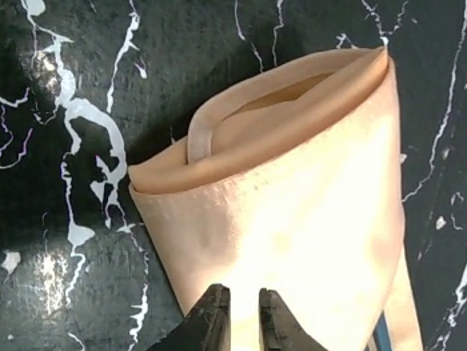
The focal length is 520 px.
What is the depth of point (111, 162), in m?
0.157
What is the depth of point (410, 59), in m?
0.202
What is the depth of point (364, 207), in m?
0.175
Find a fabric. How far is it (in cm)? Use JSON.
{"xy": [276, 194], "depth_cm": 15.0}
